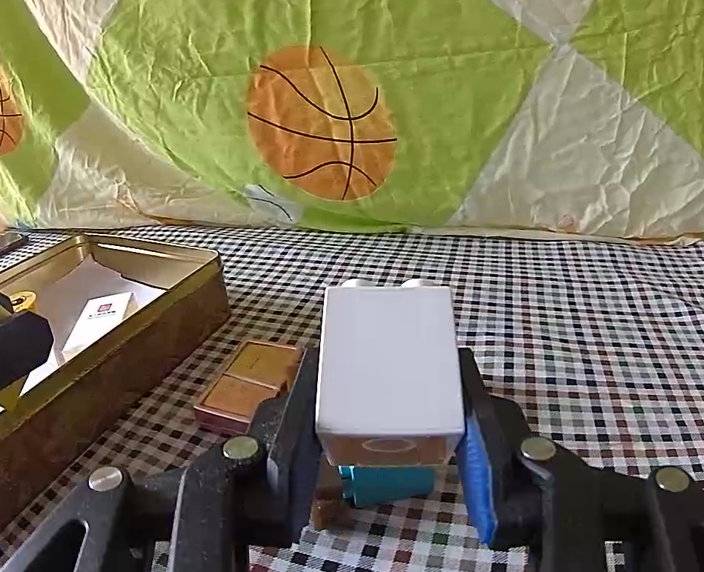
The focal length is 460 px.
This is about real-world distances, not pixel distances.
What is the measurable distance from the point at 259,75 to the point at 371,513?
40.2 centimetres

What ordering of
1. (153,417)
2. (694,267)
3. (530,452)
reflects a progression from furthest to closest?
1. (694,267)
2. (153,417)
3. (530,452)

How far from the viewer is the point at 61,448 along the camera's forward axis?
20.2 centimetres

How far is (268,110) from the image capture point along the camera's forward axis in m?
0.433

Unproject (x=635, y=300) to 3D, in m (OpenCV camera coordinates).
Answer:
(0.241, 0.017, 0.337)

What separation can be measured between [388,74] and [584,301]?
0.275 meters

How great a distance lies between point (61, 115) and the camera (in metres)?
0.487

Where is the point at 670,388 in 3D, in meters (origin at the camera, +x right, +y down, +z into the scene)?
(0.202, 0.072, 0.237)

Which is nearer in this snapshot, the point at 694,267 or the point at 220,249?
the point at 694,267

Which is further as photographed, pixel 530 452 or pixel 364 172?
pixel 364 172

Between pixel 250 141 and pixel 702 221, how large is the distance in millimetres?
511

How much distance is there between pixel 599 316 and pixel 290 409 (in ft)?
1.014

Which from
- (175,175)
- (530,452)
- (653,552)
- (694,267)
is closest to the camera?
(653,552)

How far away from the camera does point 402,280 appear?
0.404m

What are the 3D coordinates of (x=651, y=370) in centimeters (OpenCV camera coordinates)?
(19.9, 6.2, 25.7)

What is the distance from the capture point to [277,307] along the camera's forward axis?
0.371 meters

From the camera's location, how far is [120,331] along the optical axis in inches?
9.65

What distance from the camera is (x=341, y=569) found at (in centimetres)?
16.4

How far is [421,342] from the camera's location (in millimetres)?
102

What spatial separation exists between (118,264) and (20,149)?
1.040 ft

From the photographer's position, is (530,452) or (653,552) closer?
(653,552)

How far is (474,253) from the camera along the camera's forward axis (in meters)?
0.445

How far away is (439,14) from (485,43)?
0.052 meters
